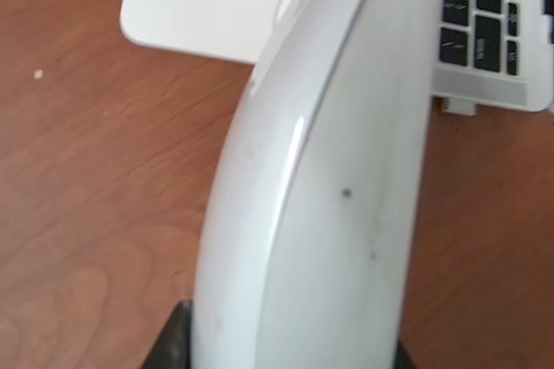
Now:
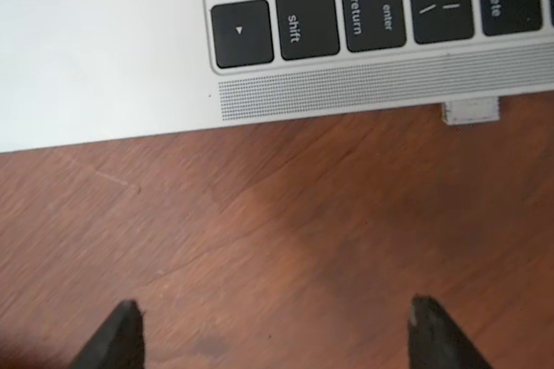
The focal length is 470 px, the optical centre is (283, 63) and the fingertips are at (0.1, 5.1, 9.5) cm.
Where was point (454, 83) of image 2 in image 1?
[455, 88]
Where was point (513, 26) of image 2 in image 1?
[487, 67]
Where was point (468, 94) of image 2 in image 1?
[461, 96]
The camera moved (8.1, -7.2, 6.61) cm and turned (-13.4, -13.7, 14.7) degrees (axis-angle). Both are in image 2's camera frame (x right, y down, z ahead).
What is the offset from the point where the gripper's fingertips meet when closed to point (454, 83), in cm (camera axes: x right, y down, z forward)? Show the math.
In image 1: (455, 88)
Lens distortion: small
Corrected for the turn = (455, 88) rotated by (13.4, 13.7, -14.7) degrees = (590, -95)
Disparity in y = -95 - 83 = -178 px
Pixels from centre = -95 - 63 = -158 px
Depth = (focal length · move down - pixels from centre · move ahead) / disparity = (470 · (-7.2) - (-158) · 6.61) / (-178) = (-3384 - (-1044.38)) / (-178) = -2339.62 / (-178) = 13.1 cm
Right of the camera = (x - centre x) · depth / focal length = (454 - 283) · 13.1 / 470 = 4.8 cm
Down from the camera = (y - centre y) · depth / focal length = (83 - 63) · 13.1 / 470 = 0.6 cm
Offset = (right, down, depth) - fingertips = (4.8, 0.6, 13.1) - (0.1, 5.1, 9.5) = (4.7, -4.5, 3.6) cm
Between the fingers? no
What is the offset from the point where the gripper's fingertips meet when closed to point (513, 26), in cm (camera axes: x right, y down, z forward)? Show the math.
In image 1: (487, 67)
Lens distortion: small
Corrected for the turn = (487, 67) rotated by (13.4, 13.7, -14.7) degrees = (629, -132)
Disparity in y = -132 - 26 = -158 px
Pixels from centre = -132 - 63 = -195 px
Depth = (focal length · move down - pixels from centre · move ahead) / disparity = (470 · (-7.2) - (-195) · 6.61) / (-158) = (-3384 - (-1288.95)) / (-158) = -2095.05 / (-158) = 13.3 cm
Right of the camera = (x - centre x) · depth / focal length = (513 - 283) · 13.3 / 470 = 6.5 cm
Down from the camera = (y - centre y) · depth / focal length = (26 - 63) · 13.3 / 470 = -1.0 cm
Offset = (right, down, depth) - fingertips = (6.5, -1.0, 13.3) - (0.1, 5.1, 9.5) = (6.4, -6.1, 3.8) cm
Between the fingers? no
